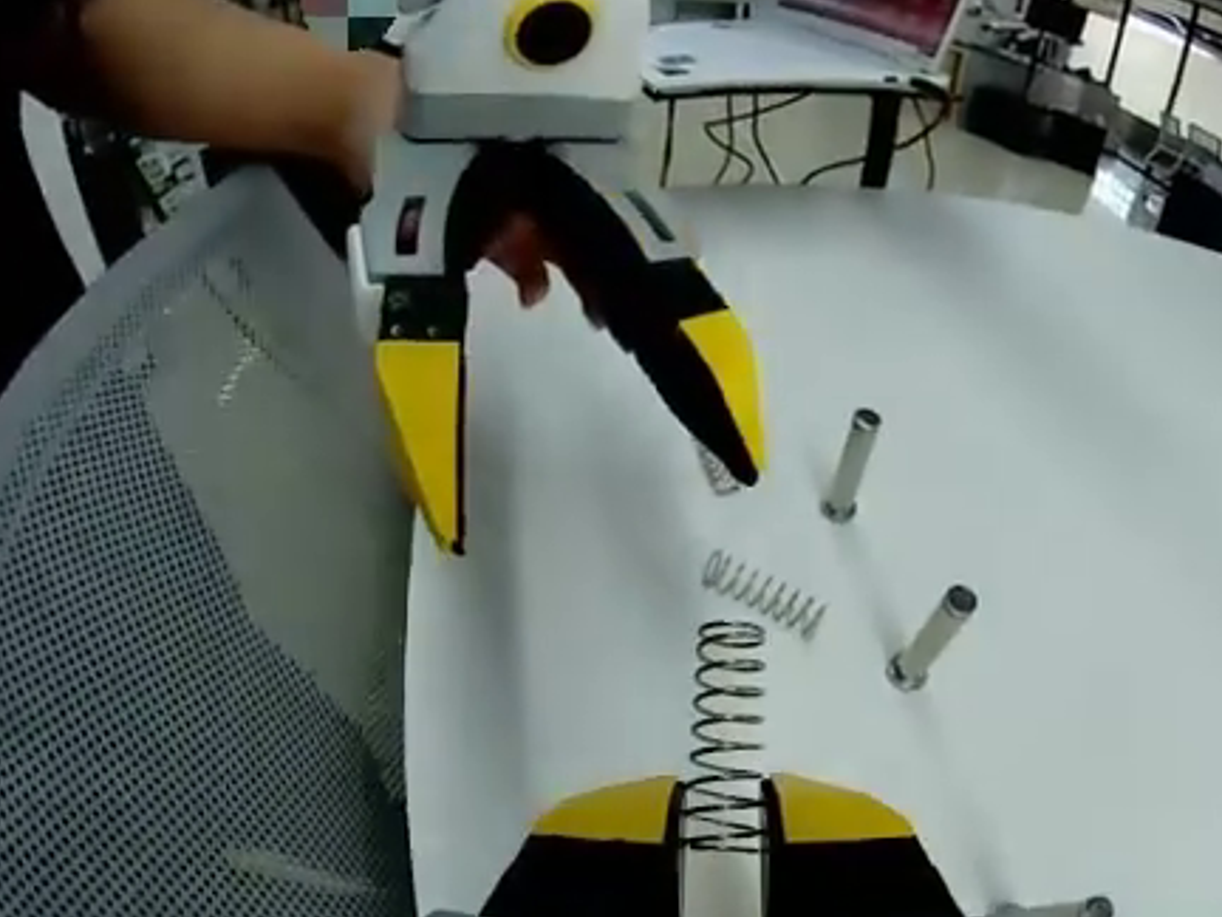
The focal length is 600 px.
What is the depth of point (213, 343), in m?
0.179
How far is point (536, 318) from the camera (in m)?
0.369
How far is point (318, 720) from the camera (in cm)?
18.9
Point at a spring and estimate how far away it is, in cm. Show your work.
Pixel: (731, 575)
Edge pixels: (705, 562), (820, 623)
Apparent span = sqrt((820 - 705)**2 + (623 - 562)**2) = 130 px
True span ~ 5.4 cm
Distance from the camera = focal length * true span / apparent span = 600 * 5.4 / 130 = 24.9 cm
